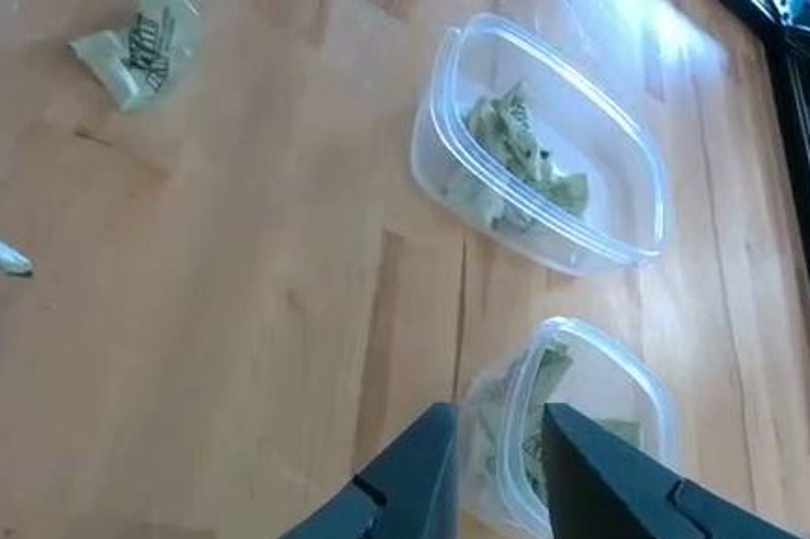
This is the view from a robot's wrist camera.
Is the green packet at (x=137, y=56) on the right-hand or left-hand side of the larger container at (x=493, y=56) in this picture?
Left.
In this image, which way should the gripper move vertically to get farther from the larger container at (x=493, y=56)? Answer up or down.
Down.
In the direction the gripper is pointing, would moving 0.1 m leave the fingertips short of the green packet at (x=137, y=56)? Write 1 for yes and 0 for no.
1
